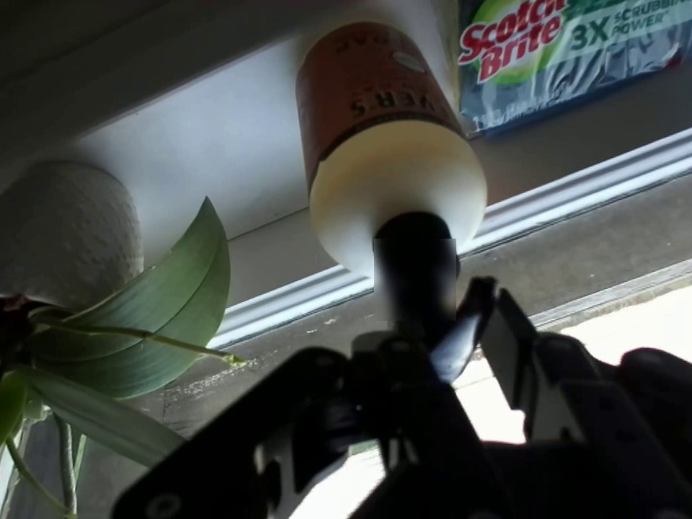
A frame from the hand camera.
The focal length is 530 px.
[request] Distance of point (269,211) from the lens? Reply in plain English.
[reply] Approximately 13.1 inches.
[request] How far away does point (99,347) sit from the point where this was shot? Reply in plain English.
[reply] About 8.7 inches from the camera.
[request] What's the camera's distance to point (47,224)? Reply in plain English.
[reply] It's 9.7 inches away.
[request] Work out how far point (99,347) is from point (129,74). Reply in plain English.
[reply] ~5.6 inches
[request] Is point (429,156) nearer the camera than point (625,167) is? Answer yes or no.
[reply] yes
